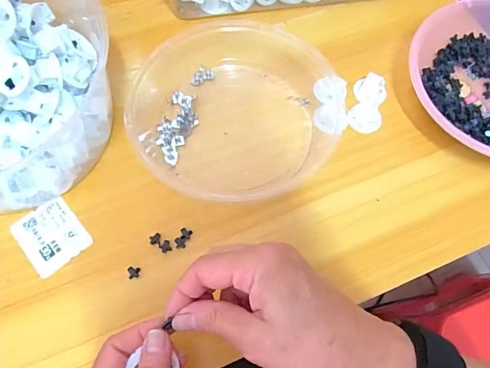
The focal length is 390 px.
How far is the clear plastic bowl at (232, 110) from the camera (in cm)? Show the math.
Edges: (123, 110), (337, 112)
True size ~ 20.2 cm
Size in the image = sqrt((337 - 123)**2 + (112 - 110)**2) = 214 px
Distance from the camera = focal length * true size / size in the image = 390 * 20.2 / 214 = 36.8 cm
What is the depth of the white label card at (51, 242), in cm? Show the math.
Edges: (24, 254), (76, 216)
True size ~ 5.6 cm
Size in the image = sqrt((76 - 24)**2 + (254 - 216)**2) = 64 px
Distance from the camera = focal length * true size / size in the image = 390 * 5.6 / 64 = 34.1 cm
